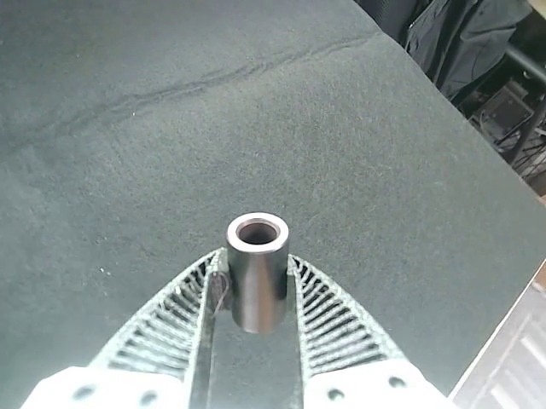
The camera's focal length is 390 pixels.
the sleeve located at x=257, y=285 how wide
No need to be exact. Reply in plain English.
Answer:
To fit around the sleeve located at x=257, y=285, the fingers should spread 2 cm.
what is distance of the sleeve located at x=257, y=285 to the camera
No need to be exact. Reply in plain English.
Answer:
The range from the camera to the sleeve located at x=257, y=285 is 12 cm.
